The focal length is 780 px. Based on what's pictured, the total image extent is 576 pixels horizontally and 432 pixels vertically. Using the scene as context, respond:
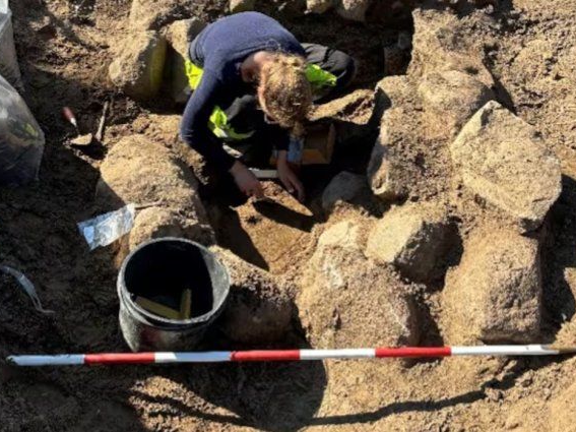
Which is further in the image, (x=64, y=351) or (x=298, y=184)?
(x=298, y=184)

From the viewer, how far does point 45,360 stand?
2876mm

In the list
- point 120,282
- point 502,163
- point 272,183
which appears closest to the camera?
point 120,282

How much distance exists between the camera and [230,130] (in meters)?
3.80

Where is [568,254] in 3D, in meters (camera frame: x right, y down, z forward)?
(1.19, 0.16, 3.32)

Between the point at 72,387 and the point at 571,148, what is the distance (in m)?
2.46

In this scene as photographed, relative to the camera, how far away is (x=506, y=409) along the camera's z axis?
9.70ft

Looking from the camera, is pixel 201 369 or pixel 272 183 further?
pixel 272 183

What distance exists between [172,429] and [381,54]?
2.39m

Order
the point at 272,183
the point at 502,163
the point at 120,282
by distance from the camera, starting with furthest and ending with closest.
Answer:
the point at 272,183 > the point at 502,163 > the point at 120,282

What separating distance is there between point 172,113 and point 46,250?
3.72 feet

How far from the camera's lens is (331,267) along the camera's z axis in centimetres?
319

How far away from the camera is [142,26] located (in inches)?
165

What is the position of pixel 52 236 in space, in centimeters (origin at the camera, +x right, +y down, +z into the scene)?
(-101, 9, 337)

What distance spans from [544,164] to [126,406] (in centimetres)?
196

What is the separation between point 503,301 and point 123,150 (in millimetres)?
1797

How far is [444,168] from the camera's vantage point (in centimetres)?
348

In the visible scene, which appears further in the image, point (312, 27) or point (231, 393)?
point (312, 27)

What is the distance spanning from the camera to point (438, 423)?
2.93 m

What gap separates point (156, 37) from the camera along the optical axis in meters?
4.07

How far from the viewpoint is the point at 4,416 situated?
8.89 feet

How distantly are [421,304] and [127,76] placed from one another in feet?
6.25

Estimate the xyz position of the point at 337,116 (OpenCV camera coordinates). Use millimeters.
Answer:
(263, -526, 4147)
